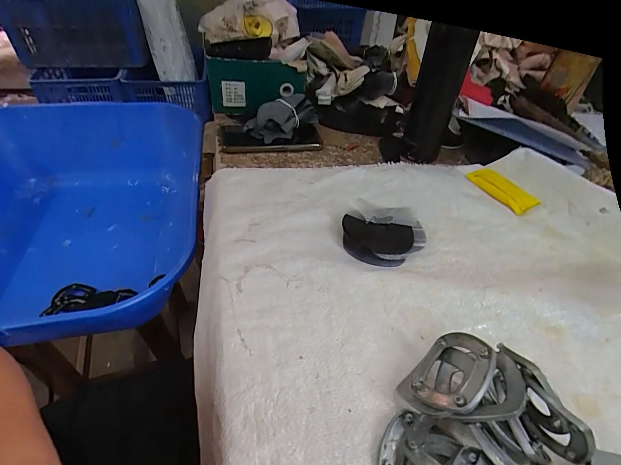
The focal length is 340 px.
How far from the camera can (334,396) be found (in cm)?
27.6

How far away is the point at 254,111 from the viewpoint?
0.623 meters

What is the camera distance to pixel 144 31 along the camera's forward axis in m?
1.587

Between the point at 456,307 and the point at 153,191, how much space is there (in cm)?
74.9

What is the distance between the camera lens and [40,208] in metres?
0.749

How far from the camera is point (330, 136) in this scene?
62.4cm

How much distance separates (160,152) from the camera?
838mm

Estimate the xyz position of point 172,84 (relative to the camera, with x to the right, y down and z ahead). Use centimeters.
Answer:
(-68.0, -72.8, 168.7)

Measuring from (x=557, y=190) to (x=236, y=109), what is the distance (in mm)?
543

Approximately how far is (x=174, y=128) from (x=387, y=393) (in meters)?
0.758

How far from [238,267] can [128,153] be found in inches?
25.83

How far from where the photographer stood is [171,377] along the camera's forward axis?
43.0 cm

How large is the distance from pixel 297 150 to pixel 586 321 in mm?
434

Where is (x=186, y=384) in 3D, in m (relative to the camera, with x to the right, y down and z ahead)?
(-0.152, 0.188, 0.422)

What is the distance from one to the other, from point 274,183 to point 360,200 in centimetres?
13.0

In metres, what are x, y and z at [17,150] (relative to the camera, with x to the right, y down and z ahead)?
(-0.647, -0.181, 0.756)

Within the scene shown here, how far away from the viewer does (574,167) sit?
0.583 meters

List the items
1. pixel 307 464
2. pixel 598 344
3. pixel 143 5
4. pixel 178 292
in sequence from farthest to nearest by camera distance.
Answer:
pixel 143 5
pixel 178 292
pixel 598 344
pixel 307 464

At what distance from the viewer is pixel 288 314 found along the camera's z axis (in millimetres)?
331

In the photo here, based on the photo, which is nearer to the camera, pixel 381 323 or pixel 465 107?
pixel 381 323

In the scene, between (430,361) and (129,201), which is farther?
(129,201)

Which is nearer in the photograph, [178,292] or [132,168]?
[132,168]

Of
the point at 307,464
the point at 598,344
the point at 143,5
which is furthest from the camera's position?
the point at 143,5
